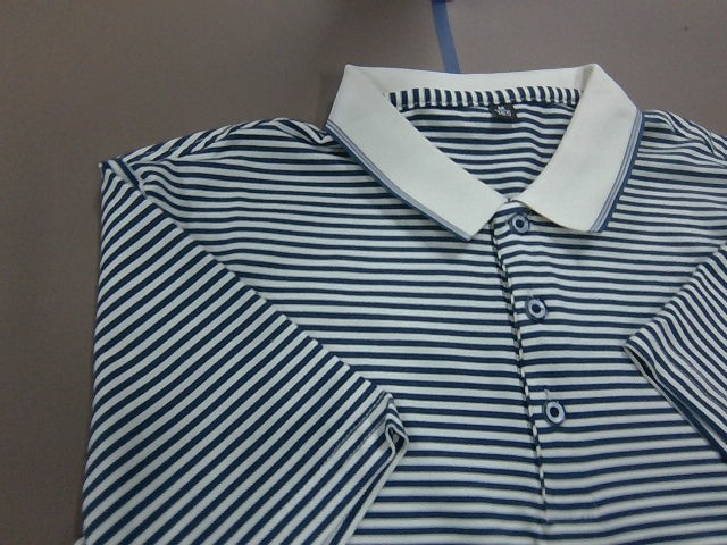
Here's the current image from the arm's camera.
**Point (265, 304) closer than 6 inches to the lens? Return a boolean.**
false

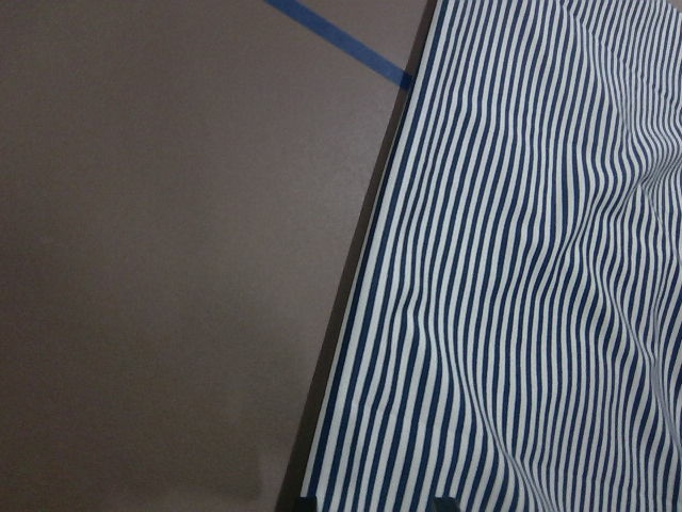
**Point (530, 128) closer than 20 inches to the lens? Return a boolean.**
true

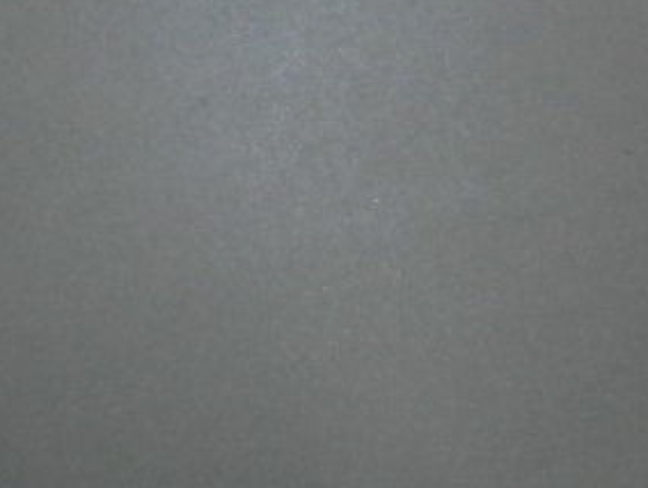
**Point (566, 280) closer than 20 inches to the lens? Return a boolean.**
true

